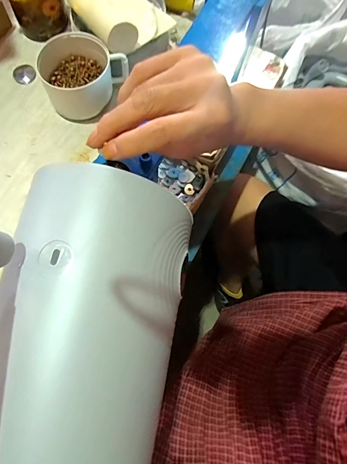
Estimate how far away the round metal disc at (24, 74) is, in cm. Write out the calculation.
Edge pixels: (12, 74), (36, 74)
True span ≈ 4.2 cm
Span in the image = 36 - 12 = 24 px
Focal length ≈ 320 px
Distance from the camera = focal length × true span / span in the image = 320 × 4.2 / 24 = 56.0 cm
